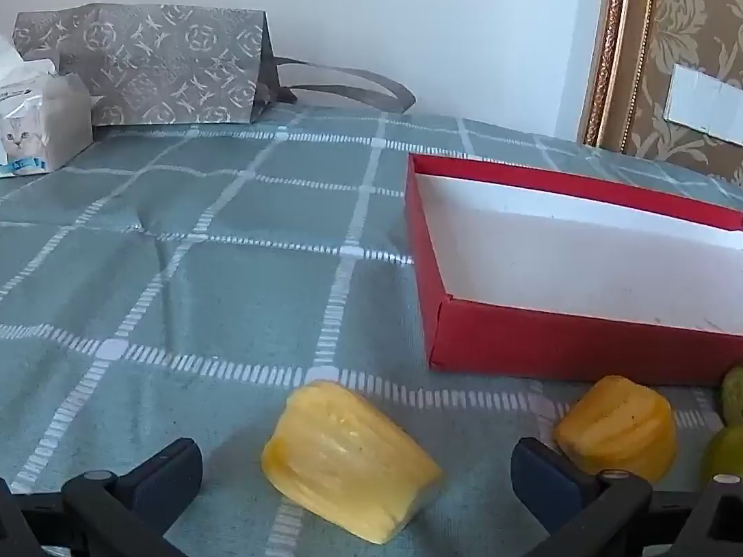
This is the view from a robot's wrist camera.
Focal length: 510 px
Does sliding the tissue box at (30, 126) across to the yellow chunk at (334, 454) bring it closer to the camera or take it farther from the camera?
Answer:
Closer
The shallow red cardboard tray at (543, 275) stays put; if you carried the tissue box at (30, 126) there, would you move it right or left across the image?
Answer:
Right
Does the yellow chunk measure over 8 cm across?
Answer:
No
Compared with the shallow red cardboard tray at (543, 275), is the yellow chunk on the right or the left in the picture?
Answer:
Left
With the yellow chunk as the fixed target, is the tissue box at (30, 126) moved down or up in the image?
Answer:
Down
